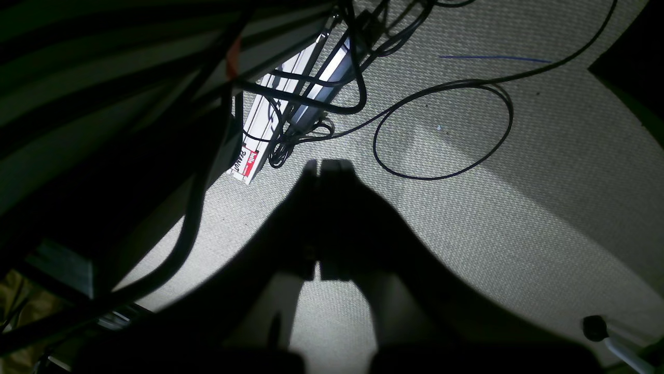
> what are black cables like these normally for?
carrying power or data
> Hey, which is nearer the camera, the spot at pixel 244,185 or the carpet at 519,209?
carpet at 519,209
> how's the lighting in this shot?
It's uneven, with the middle of the floor lit and deep shadow on the left and bottom.
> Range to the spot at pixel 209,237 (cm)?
89.4
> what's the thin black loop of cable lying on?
the grey carpet
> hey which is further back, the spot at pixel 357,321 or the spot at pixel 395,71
spot at pixel 357,321
